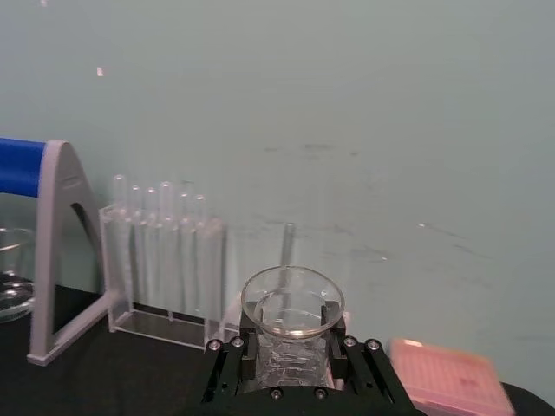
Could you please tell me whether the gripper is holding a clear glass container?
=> Yes, the gripper is holding a clear glass container.
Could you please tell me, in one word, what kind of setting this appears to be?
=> Laboratory
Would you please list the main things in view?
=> Glass beakers, test tubes, a clear rack, a pink box, a blue and white stand
What's the distance from my viewpoint to the surface at <428, 219> (mm)? Use a full sentence.
=> From the lens, the surface at <428, 219> is about 413 mm away.
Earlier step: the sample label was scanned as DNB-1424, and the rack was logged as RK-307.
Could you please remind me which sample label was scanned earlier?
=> DNB-1424
Compute the depth of the surface at <332, 61> in camera coordinates. Use mm. Use a full sentence.
=> The surface at <332, 61> sits 389 mm from the camera.
camera to the surface at <324, 341> distance pls
Use mm. Use a full sentence.
=> The estimated depth of the surface at <324, 341> from the camera is 143 mm.
Of the surface at <178, 152> and the pink box seen at <447, 386>, which is a longer way from the camera? Use a full sentence.
=> From the camera's viewpoint, the farther of the surface at <178, 152> and the pink box seen at <447, 386> is the surface at <178, 152>.
